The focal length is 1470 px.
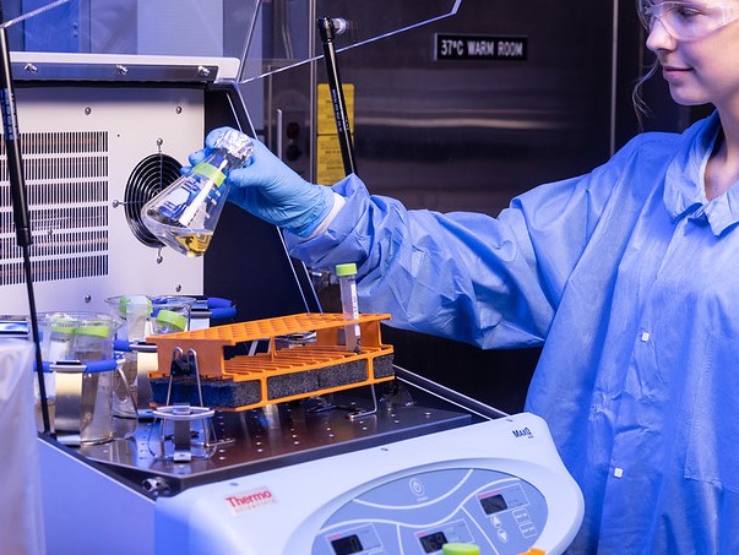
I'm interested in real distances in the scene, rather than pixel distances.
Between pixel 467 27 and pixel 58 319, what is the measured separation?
1955 mm

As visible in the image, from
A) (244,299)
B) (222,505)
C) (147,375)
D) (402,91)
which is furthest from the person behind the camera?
(402,91)

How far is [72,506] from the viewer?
1462mm

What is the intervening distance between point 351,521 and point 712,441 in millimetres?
633

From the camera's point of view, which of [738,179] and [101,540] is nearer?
[101,540]

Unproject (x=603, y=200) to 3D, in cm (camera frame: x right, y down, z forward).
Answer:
(34, -11, 216)

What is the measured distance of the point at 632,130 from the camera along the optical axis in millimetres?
3875

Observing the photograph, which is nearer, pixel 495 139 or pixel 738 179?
pixel 738 179

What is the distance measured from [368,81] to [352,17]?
942 millimetres

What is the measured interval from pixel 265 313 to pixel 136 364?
377mm

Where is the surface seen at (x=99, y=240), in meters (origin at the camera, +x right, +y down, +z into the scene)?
(-0.36, -0.05, 1.93)

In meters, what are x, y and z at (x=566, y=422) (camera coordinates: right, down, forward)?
(0.28, 0.21, 2.11)

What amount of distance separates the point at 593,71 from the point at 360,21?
1.58m

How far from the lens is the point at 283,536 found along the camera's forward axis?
4.58 ft

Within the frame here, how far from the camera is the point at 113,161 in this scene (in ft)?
6.34

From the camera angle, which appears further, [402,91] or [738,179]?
[402,91]

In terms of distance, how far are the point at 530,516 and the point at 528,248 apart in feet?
1.98

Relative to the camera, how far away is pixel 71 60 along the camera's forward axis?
5.91ft

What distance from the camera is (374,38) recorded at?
2.27 meters

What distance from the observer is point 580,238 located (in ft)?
7.10

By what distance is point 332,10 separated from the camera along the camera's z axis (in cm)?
227

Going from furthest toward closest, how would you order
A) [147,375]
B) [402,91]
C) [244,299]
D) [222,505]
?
[402,91], [244,299], [147,375], [222,505]

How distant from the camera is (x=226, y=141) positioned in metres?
1.79
